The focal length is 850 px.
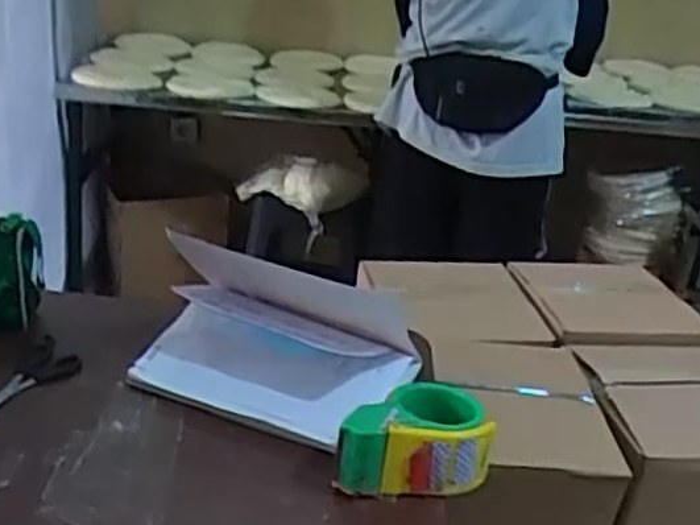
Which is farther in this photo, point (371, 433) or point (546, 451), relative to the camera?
point (546, 451)

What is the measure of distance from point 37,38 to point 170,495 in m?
1.36

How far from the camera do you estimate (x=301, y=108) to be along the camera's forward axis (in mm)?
1930

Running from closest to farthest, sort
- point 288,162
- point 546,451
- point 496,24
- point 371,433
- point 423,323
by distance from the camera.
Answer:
point 371,433 → point 546,451 → point 423,323 → point 496,24 → point 288,162

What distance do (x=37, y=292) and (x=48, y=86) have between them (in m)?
1.05

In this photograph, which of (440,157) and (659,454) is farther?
(440,157)

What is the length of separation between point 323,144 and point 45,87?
2.104 ft

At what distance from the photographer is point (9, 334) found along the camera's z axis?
2.772 feet

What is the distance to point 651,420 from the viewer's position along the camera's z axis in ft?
3.25

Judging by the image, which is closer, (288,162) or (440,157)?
(440,157)

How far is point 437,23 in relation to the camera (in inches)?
64.53

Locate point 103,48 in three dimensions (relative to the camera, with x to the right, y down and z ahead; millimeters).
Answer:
(-615, -534, 2129)

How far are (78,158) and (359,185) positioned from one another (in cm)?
65.8

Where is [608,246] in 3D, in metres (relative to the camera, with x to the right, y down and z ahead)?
(0.688, -0.044, 2.279)

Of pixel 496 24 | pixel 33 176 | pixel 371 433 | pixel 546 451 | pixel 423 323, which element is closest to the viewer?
pixel 371 433

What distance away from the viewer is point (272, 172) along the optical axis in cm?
201.0

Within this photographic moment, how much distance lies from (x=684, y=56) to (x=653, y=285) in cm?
132.7

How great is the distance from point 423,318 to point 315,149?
1092mm

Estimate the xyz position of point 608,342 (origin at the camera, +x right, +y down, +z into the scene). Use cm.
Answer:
(34.2, 10.6, 113.2)

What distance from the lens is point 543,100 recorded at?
5.486 ft

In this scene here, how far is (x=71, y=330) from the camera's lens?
0.89 meters

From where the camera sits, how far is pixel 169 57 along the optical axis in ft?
7.14

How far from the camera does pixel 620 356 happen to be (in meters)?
1.10
